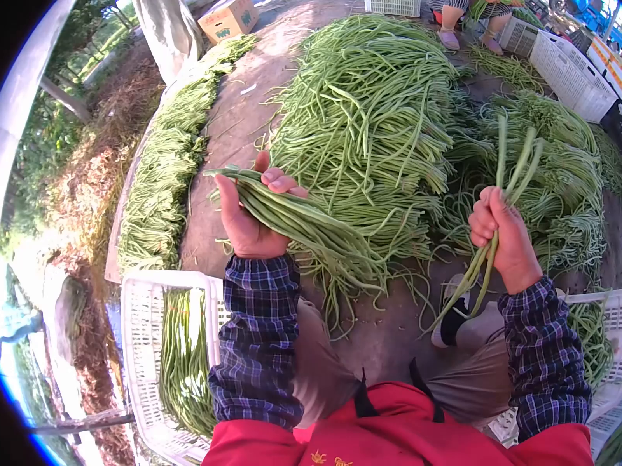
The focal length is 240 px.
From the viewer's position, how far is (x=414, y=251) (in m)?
0.69

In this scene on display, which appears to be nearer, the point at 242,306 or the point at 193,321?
the point at 242,306

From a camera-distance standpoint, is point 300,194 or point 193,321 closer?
point 300,194

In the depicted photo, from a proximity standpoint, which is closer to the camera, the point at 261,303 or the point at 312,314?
the point at 261,303

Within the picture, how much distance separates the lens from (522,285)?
0.21 m

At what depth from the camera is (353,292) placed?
2.353 feet

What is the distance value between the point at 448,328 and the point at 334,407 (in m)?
0.40

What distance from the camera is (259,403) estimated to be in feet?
0.73

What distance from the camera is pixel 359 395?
355 millimetres

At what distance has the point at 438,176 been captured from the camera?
583mm

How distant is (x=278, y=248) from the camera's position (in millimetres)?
285

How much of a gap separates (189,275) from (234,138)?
2.271 feet

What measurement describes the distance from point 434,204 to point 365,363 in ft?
1.77

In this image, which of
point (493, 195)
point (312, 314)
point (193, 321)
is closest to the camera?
point (493, 195)

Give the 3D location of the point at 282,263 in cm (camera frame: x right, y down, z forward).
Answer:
(-3.5, 3.6, 28.5)

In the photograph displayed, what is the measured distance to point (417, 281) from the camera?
0.69 metres

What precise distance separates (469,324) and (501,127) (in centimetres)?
76.2

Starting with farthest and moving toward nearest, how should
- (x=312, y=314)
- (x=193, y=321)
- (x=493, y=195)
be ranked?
(x=193, y=321), (x=312, y=314), (x=493, y=195)

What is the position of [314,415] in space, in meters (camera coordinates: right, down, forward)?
(-0.003, 0.322, 0.334)

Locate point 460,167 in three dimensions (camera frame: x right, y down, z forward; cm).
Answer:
(57.4, -25.9, 77.7)

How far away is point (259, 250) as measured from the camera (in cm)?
27.7

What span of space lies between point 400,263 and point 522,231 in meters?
0.52

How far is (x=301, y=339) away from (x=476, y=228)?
0.947 ft
